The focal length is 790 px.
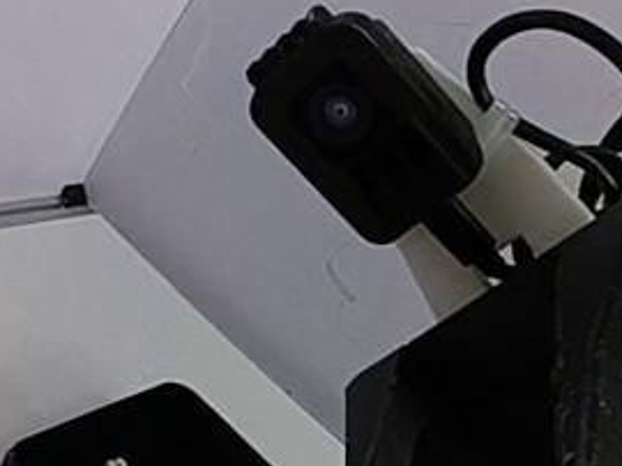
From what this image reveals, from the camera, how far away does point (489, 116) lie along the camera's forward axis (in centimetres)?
20.5

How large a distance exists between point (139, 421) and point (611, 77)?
1.550 ft

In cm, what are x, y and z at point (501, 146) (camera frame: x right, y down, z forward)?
(5.0, -2.3, 20.3)

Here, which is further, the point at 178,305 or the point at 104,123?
the point at 104,123

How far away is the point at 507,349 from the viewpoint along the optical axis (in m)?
0.178

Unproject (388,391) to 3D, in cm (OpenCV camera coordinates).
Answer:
(1.7, 3.6, 17.6)

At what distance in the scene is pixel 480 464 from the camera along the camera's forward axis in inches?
7.15

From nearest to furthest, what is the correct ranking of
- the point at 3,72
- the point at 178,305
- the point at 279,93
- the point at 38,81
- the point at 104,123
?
the point at 279,93 < the point at 3,72 < the point at 38,81 < the point at 178,305 < the point at 104,123

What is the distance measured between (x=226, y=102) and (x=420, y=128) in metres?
0.622

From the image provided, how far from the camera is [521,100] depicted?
662 millimetres

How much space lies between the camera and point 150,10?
74.7 centimetres

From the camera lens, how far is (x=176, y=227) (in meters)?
0.819

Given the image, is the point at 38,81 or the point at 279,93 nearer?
the point at 279,93

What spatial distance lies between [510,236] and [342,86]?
64 mm

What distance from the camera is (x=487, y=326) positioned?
180mm

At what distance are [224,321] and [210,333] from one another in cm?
4.6

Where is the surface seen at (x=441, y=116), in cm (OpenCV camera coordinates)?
(3.0, -2.7, 18.1)

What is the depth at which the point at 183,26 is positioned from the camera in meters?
0.796

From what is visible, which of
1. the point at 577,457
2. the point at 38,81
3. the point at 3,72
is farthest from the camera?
the point at 38,81

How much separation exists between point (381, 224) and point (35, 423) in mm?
416

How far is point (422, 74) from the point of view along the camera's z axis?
0.184 meters

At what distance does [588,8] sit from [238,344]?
1.555 feet

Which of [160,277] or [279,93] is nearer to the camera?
[279,93]
